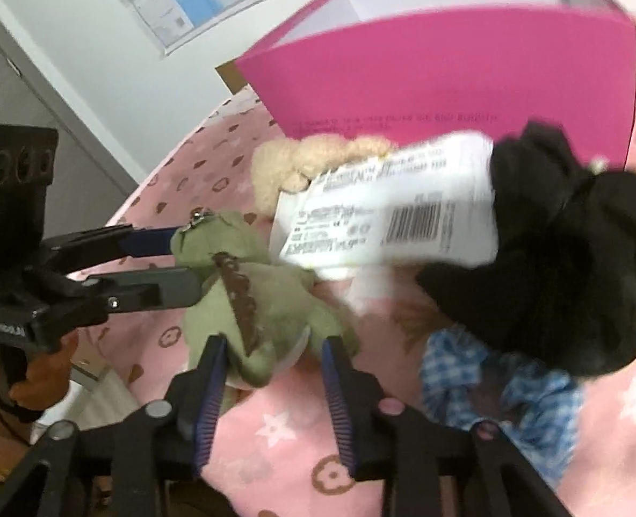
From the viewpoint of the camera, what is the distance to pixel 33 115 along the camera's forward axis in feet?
2.82

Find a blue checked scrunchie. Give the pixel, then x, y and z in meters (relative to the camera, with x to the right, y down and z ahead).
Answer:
(502, 399), at (0.074, 0.054, 0.106)

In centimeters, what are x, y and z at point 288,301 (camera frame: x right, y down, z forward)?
(-1.2, 1.8, 13.8)

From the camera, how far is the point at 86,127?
1073 mm

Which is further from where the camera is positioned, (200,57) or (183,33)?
(200,57)

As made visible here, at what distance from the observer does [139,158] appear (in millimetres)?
1220

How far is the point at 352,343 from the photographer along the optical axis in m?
0.15

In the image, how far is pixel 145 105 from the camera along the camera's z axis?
0.85 m

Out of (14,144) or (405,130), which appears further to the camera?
(405,130)

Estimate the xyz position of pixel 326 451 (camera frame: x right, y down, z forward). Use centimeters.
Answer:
(0.6, 8.8, 13.3)

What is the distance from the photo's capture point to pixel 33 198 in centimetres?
14.3

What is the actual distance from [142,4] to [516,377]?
0.85 meters

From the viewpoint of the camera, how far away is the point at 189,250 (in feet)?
0.56

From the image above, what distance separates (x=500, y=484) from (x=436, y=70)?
0.663 feet

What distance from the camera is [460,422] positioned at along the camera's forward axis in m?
0.10

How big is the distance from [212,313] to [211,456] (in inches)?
3.46

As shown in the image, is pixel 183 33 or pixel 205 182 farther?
pixel 183 33

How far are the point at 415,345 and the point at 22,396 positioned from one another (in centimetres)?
25.0
